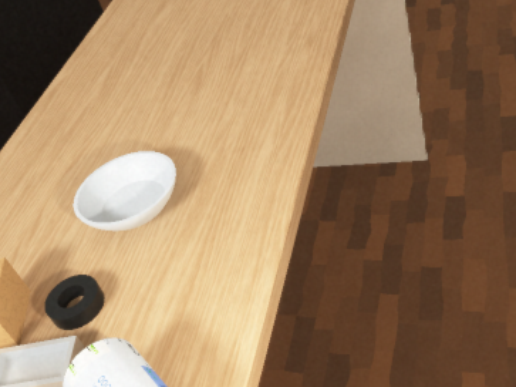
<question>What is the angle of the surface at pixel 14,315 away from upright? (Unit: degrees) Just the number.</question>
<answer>0</answer>
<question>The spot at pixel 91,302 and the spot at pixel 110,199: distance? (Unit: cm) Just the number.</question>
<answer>19</answer>
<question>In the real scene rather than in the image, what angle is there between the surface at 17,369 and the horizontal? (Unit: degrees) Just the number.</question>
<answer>0</answer>
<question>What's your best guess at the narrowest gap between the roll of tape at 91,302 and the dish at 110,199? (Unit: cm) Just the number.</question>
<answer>6</answer>
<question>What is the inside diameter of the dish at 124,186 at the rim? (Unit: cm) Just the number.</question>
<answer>13</answer>
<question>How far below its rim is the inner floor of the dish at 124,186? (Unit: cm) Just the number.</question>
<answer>3</answer>
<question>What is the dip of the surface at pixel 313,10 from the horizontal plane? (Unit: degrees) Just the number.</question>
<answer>0</answer>
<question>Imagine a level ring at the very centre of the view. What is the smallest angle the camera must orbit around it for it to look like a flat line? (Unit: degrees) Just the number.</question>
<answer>40</answer>
